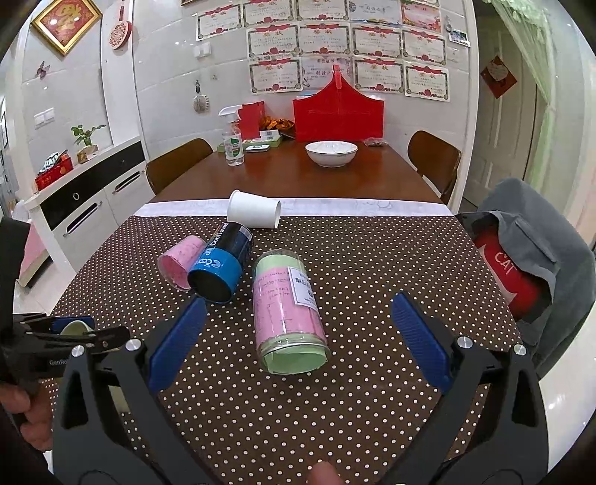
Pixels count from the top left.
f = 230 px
(1) What's the camera depth reading for pixel (129, 118)? In millimeters, please. Roughly is fine.
Solution: around 1151 mm
(2) Distance of pixel (268, 163) from the lens? In millimeters, please. Roughly is fine.
Solution: around 772 mm
(3) How far does pixel (237, 93) lie from the point of view of this shot? In millimeters, please. Roughly is fine.
Solution: around 1089 mm
(4) Does the gap between the lens and pixel (254, 143) exceed 2000 mm? True or false?
Solution: false
(5) depth of pixel (334, 201)
In millimeters, please. Roughly is fine.
Solution: around 508 mm
